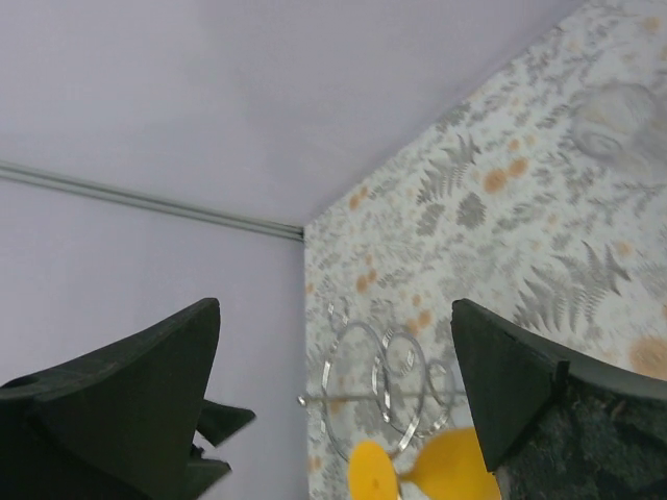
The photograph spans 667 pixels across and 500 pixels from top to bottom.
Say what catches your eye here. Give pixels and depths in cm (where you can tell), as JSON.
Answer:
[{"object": "glass", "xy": [459, 469]}, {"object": "rack", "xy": [360, 380], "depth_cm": 82.1}]

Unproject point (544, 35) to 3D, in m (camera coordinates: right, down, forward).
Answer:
(0.302, -0.319, 0.588)

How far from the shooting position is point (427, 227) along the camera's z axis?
72.9 cm

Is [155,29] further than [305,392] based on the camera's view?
No

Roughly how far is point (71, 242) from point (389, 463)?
841 millimetres

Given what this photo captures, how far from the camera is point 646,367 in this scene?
41.8 cm

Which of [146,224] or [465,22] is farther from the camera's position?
[146,224]

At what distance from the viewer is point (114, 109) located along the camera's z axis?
2.333 ft

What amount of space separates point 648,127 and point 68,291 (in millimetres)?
1022

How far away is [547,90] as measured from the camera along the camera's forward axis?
0.570m

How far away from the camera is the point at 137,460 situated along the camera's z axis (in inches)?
3.46

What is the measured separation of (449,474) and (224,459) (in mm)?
656

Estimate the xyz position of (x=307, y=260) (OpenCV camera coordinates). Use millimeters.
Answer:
(-78, 17, 1095)

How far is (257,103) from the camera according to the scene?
2.347ft

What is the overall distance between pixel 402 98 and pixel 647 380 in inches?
28.15

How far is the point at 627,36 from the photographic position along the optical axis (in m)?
0.489

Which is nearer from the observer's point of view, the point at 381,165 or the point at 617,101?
the point at 617,101

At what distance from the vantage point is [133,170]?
0.884m
